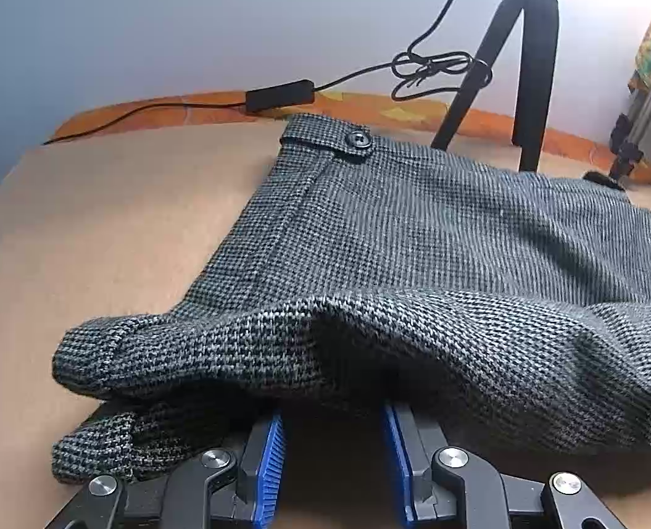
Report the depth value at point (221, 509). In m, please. About 0.062 meters.
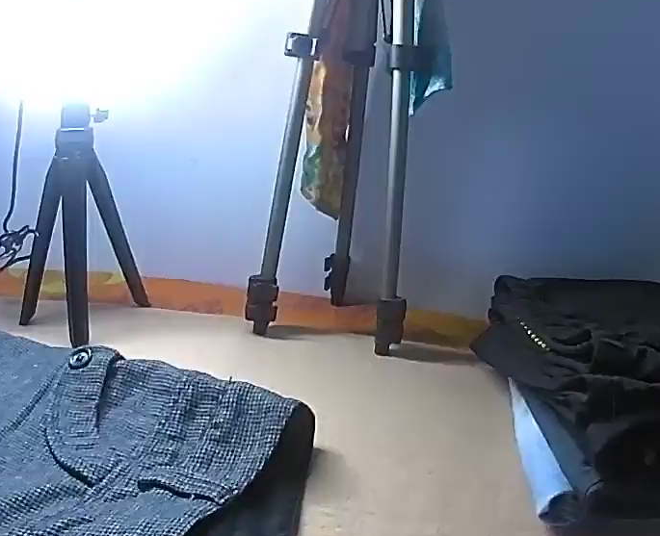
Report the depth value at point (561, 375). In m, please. About 0.351 meters.
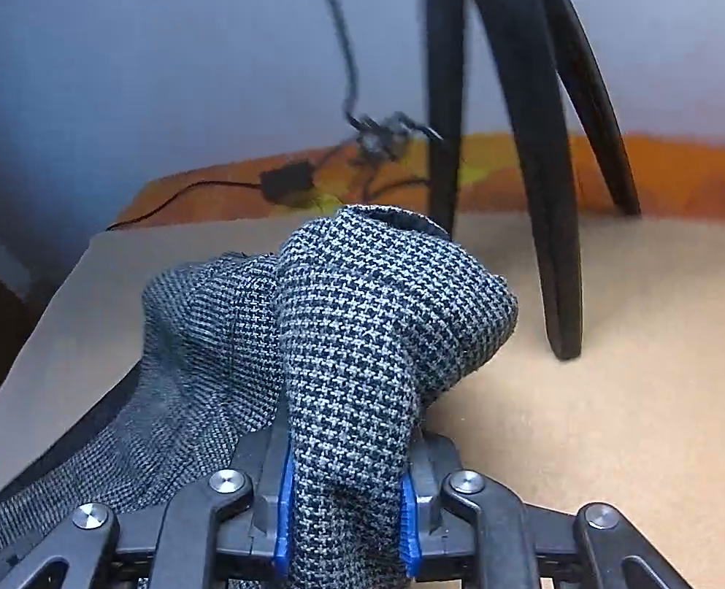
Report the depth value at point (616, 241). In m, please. About 0.196 meters.
